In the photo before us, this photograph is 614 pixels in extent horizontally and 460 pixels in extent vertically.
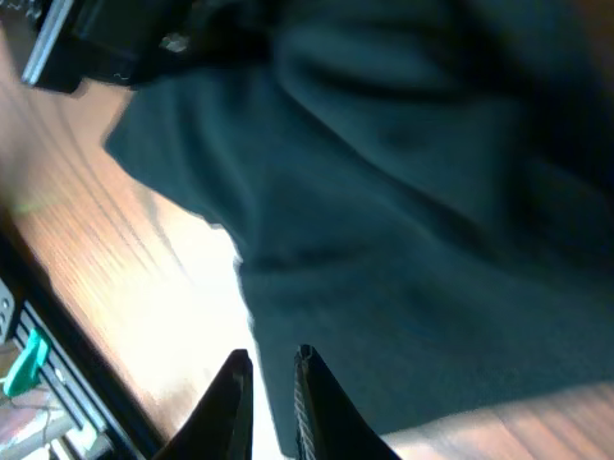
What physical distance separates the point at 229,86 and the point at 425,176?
0.324 feet

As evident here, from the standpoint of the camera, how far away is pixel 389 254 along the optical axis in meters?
0.188

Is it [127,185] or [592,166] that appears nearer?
[592,166]

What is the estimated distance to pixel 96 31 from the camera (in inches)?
3.77

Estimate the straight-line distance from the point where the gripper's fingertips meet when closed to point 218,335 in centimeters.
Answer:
17.2

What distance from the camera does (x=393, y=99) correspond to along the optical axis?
164 mm

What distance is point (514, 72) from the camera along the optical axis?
0.158 metres

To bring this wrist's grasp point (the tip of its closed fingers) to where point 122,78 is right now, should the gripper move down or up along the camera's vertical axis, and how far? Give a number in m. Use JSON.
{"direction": "up", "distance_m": 0.077}

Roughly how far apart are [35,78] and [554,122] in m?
0.167

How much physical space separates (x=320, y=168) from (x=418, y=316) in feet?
0.258

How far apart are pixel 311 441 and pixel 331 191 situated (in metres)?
0.135

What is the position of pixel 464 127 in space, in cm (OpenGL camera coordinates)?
(5.7, 3.7, -15.5)

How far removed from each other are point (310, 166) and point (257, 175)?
27 mm

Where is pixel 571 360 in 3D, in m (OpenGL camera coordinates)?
(0.101, -0.050, -0.168)

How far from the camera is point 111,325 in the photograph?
308 millimetres

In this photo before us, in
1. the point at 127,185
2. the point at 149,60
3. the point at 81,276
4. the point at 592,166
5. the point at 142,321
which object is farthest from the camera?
the point at 81,276

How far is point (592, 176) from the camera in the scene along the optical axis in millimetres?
155

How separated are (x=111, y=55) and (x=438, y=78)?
0.112m

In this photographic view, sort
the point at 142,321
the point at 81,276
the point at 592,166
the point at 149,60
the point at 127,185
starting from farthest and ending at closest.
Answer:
1. the point at 81,276
2. the point at 142,321
3. the point at 127,185
4. the point at 592,166
5. the point at 149,60

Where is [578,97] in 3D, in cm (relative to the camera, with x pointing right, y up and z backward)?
(9.5, 4.6, -15.3)

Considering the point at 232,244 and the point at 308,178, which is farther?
the point at 232,244

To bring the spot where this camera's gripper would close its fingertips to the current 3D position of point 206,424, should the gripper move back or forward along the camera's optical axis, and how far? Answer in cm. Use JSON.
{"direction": "back", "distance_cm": 3.4}

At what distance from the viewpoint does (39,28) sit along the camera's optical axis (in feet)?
0.322

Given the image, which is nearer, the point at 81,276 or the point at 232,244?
the point at 232,244

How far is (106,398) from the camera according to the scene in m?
0.312

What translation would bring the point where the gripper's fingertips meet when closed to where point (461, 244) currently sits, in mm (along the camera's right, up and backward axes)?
(68, 29, -72)

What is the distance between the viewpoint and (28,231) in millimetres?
339
